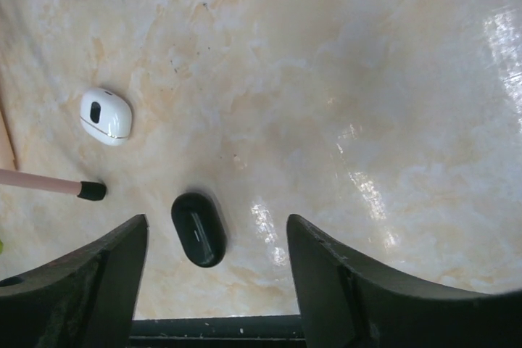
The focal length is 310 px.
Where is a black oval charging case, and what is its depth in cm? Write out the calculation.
Pixel: (199, 226)
Endpoints: (186, 193), (213, 265)
Size in the image = √((213 - 186)² + (265 - 193)²) = 77 px
Real size ≈ 6.4 cm
Distance from the camera = focal length · real size / size in the image = 310 · 6.4 / 77 = 25.8 cm
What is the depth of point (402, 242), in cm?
20.0
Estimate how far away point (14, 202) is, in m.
0.455
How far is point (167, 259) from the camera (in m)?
0.320
